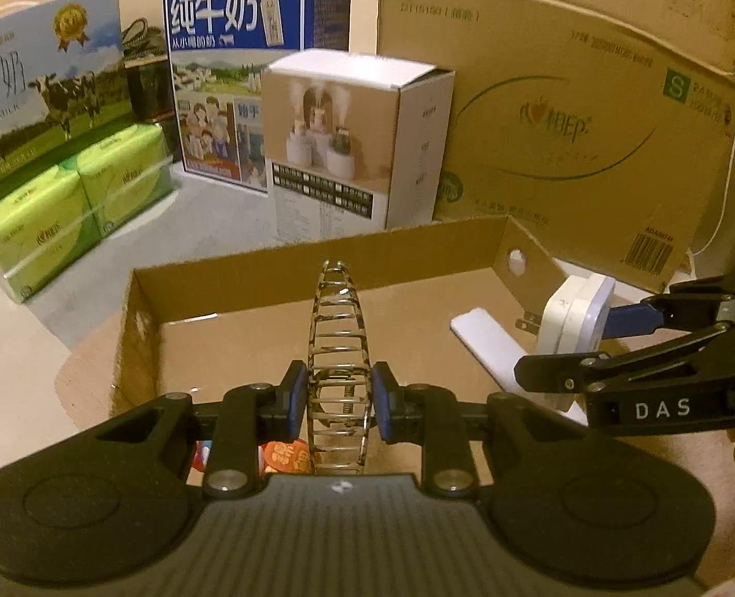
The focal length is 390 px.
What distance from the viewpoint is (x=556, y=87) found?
0.947 ft

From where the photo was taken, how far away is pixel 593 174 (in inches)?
12.88

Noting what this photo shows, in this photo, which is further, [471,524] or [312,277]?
[312,277]

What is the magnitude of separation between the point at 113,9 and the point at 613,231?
24.75 inches

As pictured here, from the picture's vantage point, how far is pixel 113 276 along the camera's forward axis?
0.326m

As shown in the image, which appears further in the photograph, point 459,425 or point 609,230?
point 609,230

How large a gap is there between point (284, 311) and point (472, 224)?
179 mm

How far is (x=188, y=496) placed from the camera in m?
0.054

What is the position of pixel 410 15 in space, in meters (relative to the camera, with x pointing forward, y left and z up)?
(0.300, -0.047, 0.274)

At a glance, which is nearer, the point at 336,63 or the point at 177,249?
the point at 336,63

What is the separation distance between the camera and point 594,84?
269 millimetres

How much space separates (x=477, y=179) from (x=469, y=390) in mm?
231

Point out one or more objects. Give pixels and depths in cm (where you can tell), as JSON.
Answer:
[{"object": "white plug-in night light", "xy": [578, 315], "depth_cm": 15.3}, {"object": "white product box", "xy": [351, 139], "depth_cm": 27.4}, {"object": "flat white strip", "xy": [485, 336], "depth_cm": 30.2}, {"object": "counter", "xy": [0, 362]}, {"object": "open cardboard box", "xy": [247, 279], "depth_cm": 28.9}]

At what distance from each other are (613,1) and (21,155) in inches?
23.95

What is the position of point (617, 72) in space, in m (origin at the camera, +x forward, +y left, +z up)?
(0.251, -0.234, 0.200)

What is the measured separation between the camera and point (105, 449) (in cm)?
5.9

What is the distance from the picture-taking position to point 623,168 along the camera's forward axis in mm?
307

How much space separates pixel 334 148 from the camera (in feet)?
0.938
